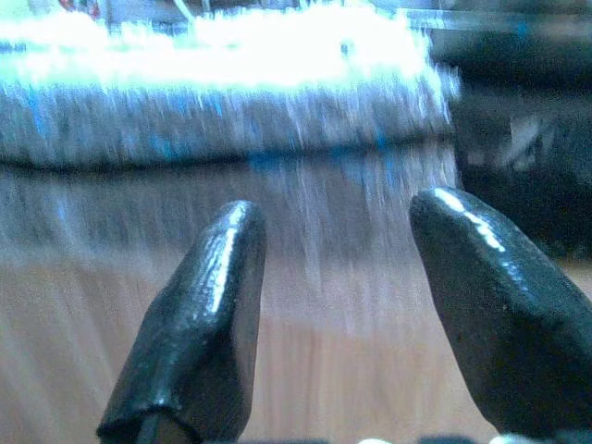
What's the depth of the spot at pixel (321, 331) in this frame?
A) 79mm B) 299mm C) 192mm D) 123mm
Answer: B)
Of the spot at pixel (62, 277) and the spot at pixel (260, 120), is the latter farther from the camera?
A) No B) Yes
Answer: A)
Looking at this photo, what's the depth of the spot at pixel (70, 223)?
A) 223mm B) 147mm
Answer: A)
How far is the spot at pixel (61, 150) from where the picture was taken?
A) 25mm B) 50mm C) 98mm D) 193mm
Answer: D)
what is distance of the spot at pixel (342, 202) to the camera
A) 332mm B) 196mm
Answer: B)
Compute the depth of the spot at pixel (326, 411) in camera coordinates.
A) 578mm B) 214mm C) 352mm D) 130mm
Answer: C)
